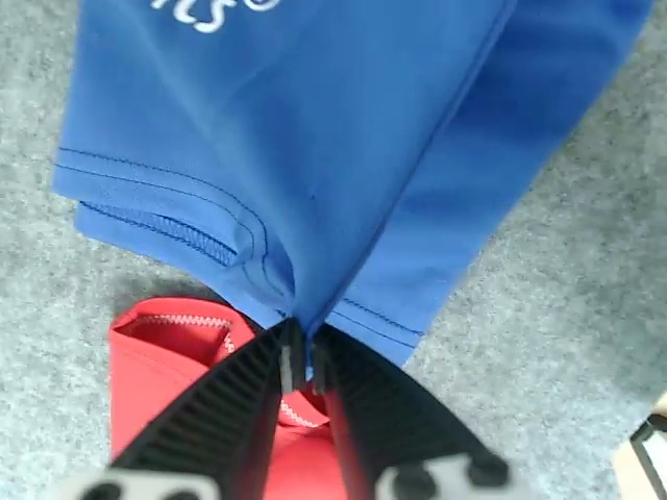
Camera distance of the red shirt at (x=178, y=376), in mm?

about 200mm

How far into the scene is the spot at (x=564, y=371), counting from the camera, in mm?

about 213mm

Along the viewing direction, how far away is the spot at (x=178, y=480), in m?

about 0.076m

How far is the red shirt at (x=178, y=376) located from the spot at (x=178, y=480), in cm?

about 13.2cm

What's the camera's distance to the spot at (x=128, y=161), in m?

about 0.171m

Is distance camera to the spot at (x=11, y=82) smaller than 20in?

yes

